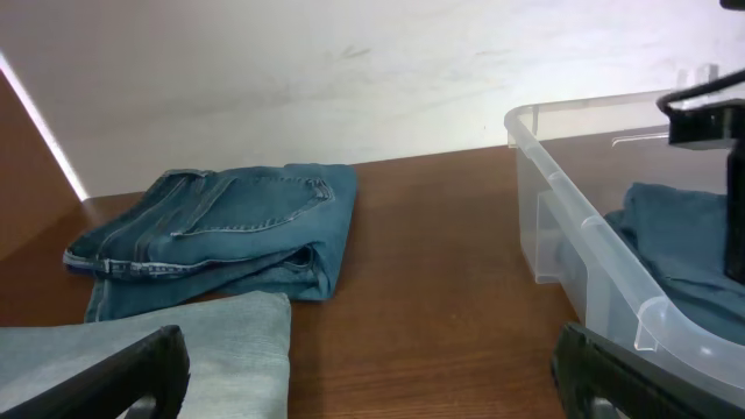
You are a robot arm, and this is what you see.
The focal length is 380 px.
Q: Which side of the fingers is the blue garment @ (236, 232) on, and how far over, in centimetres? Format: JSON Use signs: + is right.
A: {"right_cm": -13.5}
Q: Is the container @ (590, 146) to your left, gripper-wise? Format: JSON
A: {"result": false}
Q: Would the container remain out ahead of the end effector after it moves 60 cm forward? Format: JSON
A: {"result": false}
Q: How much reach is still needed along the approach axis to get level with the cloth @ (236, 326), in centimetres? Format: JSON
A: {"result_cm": 14.4}
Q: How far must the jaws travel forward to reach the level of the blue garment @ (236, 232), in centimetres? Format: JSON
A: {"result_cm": 25.3}
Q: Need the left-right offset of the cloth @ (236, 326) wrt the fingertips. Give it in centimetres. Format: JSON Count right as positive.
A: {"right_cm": -10.2}
